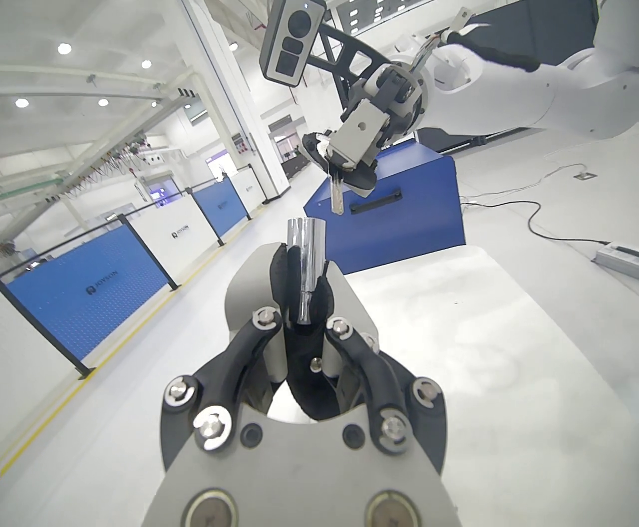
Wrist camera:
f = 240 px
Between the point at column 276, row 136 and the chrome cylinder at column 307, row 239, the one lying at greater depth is the point at column 276, row 136.
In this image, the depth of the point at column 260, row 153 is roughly 5.53 m.
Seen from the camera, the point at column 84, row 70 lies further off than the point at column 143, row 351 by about 1.12 m.
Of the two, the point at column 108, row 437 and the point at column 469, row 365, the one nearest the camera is the point at column 469, row 365.
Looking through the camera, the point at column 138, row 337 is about 2.52 m away.
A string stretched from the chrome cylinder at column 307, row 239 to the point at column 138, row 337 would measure 3.11 m.
